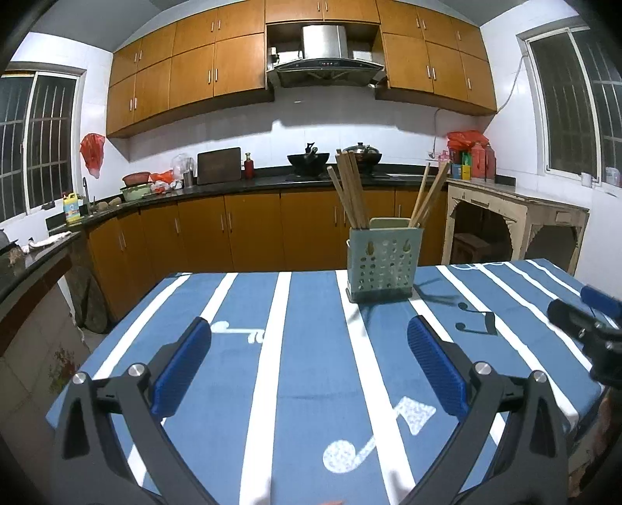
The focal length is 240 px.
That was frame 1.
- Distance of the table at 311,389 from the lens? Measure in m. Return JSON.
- {"result_m": 0.26}
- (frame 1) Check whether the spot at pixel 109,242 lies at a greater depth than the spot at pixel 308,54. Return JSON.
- {"result": false}
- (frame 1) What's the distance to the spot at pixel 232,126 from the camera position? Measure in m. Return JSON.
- {"result_m": 1.83}
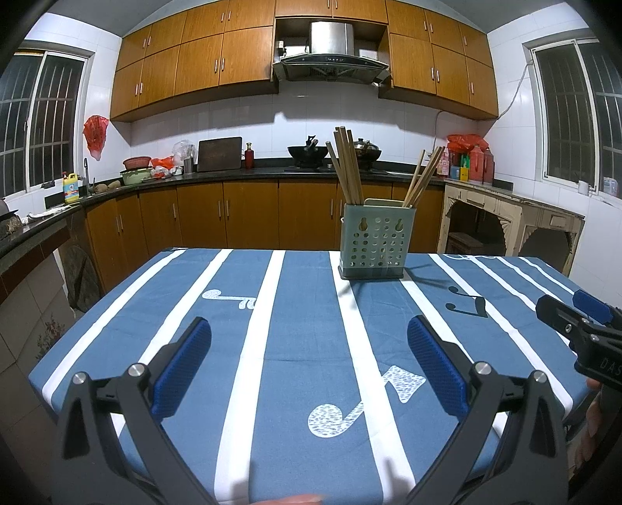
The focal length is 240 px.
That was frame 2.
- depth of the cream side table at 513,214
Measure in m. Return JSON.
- {"result_m": 0.79}
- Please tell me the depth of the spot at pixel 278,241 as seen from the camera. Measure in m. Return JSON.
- {"result_m": 1.65}
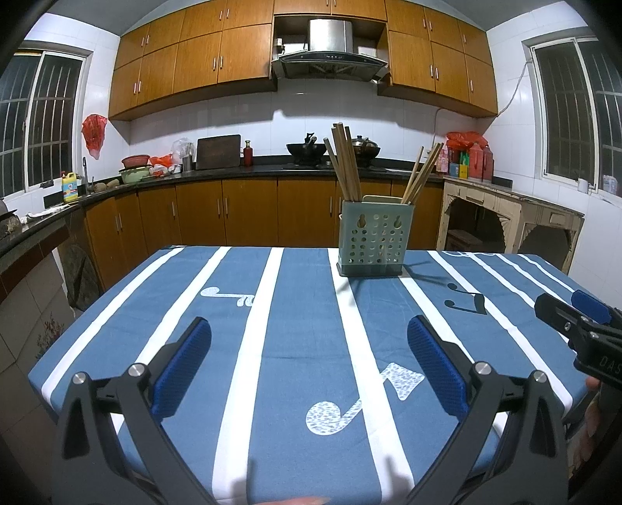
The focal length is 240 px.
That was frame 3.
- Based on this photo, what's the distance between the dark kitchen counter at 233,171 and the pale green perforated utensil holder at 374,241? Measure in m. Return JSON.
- {"result_m": 1.42}
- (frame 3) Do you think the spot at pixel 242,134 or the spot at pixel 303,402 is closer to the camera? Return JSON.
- {"result": "spot at pixel 303,402"}
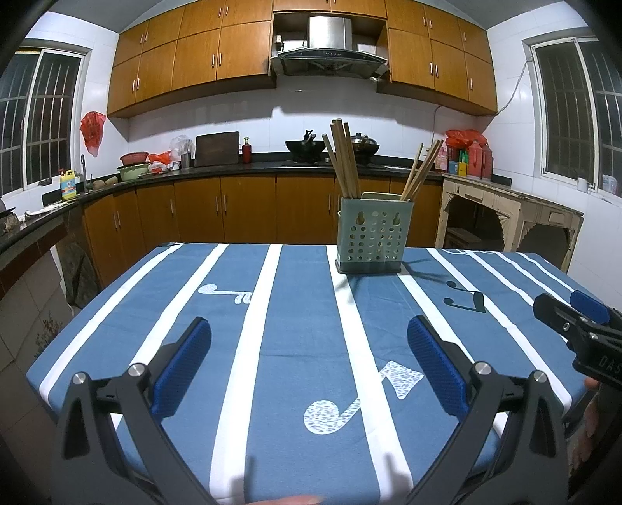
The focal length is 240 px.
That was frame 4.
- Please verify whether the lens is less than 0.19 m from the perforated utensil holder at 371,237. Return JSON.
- {"result": false}
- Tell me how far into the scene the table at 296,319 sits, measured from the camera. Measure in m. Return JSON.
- {"result_m": 0.32}
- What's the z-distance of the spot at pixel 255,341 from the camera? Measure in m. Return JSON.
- {"result_m": 0.28}
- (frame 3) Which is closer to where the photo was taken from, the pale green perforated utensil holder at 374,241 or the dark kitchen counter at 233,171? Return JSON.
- {"result": "pale green perforated utensil holder"}
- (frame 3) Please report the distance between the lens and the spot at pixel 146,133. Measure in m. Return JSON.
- {"result_m": 1.80}
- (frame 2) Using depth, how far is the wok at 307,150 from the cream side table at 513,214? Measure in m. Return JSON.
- {"result_m": 1.35}
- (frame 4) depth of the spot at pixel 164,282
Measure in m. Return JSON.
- {"result_m": 0.38}
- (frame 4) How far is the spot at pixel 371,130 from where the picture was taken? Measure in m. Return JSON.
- {"result_m": 1.86}
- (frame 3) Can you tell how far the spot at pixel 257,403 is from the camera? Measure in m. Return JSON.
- {"result_m": 0.20}
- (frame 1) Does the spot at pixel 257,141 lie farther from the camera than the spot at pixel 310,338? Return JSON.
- {"result": true}
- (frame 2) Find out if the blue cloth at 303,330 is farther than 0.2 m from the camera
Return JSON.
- {"result": true}
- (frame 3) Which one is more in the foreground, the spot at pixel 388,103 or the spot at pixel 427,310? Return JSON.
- {"result": "spot at pixel 427,310"}
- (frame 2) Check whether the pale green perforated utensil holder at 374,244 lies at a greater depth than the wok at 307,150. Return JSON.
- {"result": false}
